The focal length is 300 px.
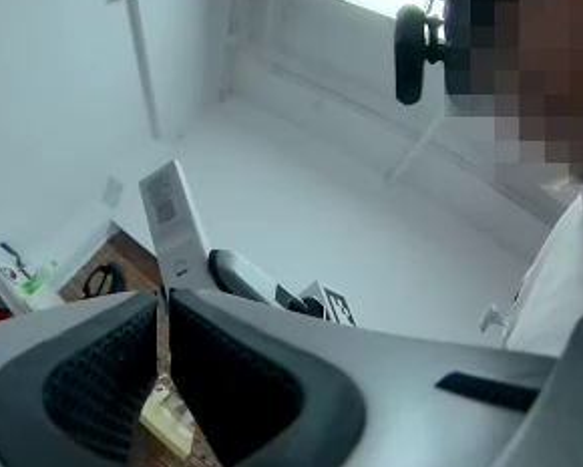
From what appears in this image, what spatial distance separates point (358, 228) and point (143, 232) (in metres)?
1.626

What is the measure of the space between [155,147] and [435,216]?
2.439 meters

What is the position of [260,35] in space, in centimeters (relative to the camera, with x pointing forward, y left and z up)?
(212.2, 15.2, 155.3)

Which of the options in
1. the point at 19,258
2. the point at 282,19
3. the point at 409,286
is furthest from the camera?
the point at 409,286

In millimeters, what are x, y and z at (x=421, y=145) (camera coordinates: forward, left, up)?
(2269, -971, 581)

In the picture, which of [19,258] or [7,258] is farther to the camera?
[19,258]

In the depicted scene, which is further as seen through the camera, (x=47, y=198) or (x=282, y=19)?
(x=282, y=19)

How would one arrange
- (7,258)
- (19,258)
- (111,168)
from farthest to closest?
(111,168) → (19,258) → (7,258)

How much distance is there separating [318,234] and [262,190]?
0.537 metres

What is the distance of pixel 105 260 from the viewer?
2.037m

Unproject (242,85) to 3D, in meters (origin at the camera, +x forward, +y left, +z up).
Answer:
(2.561, 0.386, 1.331)

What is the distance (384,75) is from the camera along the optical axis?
7.180 ft

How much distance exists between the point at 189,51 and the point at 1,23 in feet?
4.452

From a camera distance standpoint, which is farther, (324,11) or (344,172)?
(344,172)

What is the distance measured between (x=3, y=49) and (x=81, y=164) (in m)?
0.948

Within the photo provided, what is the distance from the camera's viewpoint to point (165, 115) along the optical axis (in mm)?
1988

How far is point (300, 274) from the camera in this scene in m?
2.269

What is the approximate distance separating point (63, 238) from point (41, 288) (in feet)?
2.505

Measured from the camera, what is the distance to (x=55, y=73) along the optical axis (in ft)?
3.154

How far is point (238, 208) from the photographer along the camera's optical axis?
2.296m

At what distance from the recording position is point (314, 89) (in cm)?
239.5

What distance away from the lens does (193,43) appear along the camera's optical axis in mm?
1756

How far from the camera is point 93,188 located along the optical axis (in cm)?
179.3
